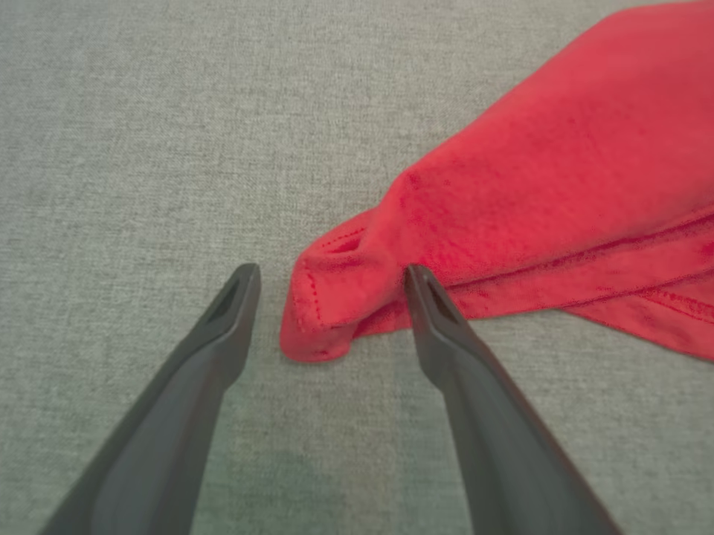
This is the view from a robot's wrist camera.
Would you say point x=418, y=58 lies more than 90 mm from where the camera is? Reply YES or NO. YES
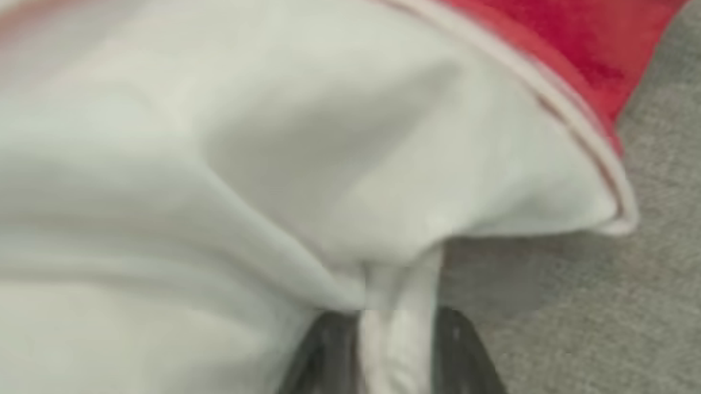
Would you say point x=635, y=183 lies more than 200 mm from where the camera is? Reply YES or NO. NO
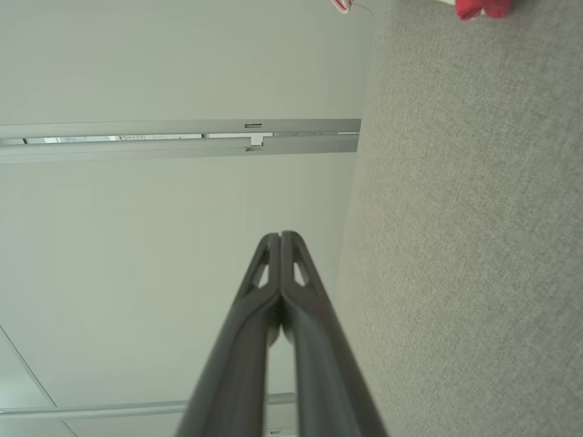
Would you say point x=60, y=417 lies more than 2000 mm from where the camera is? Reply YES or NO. NO
